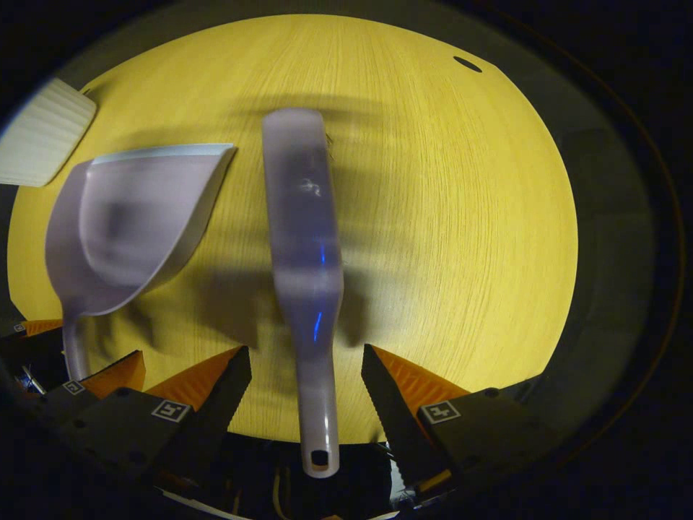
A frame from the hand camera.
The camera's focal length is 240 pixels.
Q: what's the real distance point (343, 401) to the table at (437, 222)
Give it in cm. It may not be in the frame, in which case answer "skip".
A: 17.0 cm
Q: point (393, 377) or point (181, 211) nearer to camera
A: point (393, 377)
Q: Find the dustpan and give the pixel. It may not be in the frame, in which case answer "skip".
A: (129, 217)
